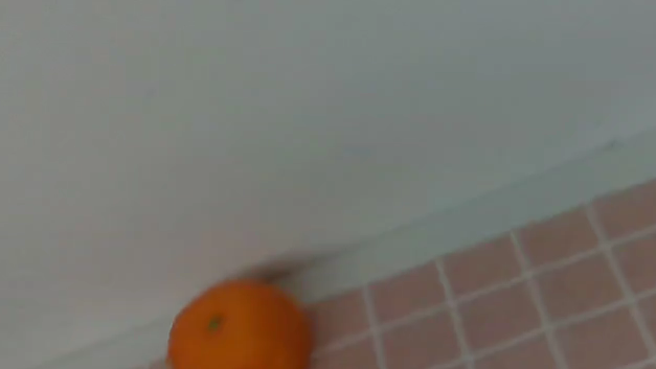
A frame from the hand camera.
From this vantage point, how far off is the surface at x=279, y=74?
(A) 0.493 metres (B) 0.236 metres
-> A
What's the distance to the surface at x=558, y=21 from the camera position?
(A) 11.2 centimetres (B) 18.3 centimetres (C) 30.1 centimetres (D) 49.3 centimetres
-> D
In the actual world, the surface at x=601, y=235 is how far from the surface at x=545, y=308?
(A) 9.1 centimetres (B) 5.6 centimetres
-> B
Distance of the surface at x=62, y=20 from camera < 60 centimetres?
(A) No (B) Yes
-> B
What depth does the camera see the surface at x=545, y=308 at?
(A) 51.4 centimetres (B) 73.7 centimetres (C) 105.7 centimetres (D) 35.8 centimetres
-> A
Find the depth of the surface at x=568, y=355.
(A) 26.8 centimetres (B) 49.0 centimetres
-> B
